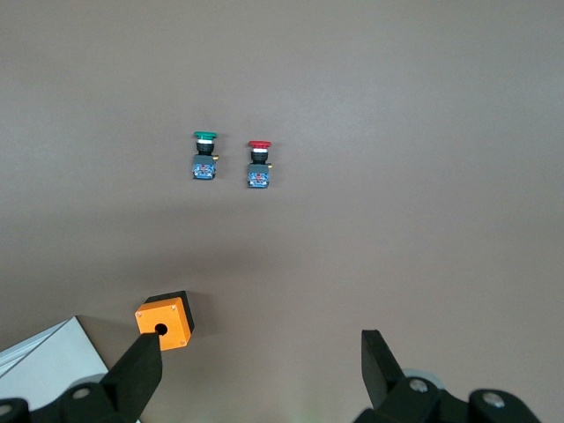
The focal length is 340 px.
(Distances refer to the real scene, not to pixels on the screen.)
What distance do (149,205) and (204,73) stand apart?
248 millimetres

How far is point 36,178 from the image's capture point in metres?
0.588

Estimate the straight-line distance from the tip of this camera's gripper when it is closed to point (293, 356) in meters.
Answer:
0.550

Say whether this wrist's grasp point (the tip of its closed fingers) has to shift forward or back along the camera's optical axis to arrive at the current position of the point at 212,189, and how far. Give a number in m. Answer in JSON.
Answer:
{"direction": "forward", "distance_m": 0.441}

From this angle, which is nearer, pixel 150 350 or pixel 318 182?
pixel 150 350

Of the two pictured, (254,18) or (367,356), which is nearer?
(367,356)

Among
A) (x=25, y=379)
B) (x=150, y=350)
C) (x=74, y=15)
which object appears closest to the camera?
(x=150, y=350)

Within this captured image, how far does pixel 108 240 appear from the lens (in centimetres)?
61.2

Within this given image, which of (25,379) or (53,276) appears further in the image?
(53,276)

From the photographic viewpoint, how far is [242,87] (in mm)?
577

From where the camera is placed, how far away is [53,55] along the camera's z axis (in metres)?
0.556

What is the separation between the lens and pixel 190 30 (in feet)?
1.827

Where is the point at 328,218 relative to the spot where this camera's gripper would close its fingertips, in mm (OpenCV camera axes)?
(91, -49, 457)

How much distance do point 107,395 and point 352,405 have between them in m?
0.703

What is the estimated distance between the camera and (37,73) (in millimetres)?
560

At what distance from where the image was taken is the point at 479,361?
682 mm

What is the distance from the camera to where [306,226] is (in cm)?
62.2

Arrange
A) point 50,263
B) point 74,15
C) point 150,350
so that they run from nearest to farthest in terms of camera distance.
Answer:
point 150,350 → point 74,15 → point 50,263

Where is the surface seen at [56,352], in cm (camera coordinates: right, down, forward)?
(-36.8, 22.5, 54.6)

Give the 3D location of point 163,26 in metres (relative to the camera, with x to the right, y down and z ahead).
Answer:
(-0.198, -0.305, 0.554)

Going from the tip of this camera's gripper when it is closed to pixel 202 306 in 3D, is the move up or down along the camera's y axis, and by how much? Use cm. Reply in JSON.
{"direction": "down", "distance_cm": 11.6}

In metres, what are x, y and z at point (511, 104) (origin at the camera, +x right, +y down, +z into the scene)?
(0.402, -0.192, 0.597)

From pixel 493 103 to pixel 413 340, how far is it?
46.5 cm

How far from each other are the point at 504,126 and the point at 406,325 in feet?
1.344

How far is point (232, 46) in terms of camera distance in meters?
0.564

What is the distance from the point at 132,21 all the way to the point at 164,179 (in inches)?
10.25

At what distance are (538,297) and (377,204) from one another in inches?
14.84
